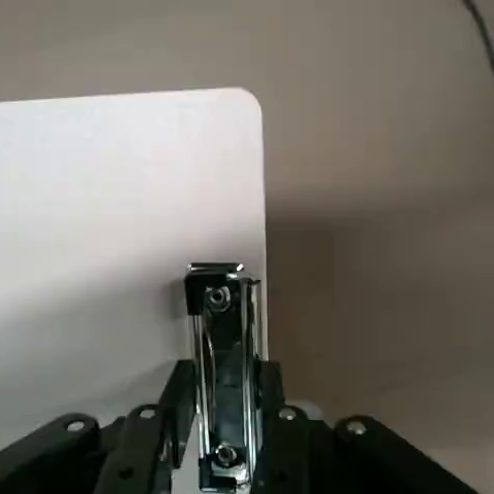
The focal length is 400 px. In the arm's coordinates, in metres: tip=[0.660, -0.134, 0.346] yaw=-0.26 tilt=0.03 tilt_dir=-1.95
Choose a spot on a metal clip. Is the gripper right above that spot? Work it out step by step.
Metal clip: pixel (222, 361)
Spot straight below the gripper: (229, 382)
Gap right in the image ~ -0.003 m
Gap up in the image ~ 0.010 m
Image right, in the arm's axes = (cos(yaw), sin(yaw)) = (cos(-0.26), sin(-0.26)) = (0.966, -0.257)
Image up, in the arm's axes = (-sin(yaw), cos(yaw)) = (0.257, 0.966)
Move = gap right * image right + gap up * image up = -0.003 * (0.966, -0.257) + 0.010 * (0.257, 0.966) = (0.000, 0.010) m
New position = tip + move = (0.660, -0.134) + (0.000, 0.010) = (0.660, -0.124) m
Distance to move = sqrt(0.000**2 + 0.010**2) = 0.010 m
Lined up (within 0.02 m)? 0.010 < 0.02, so yes
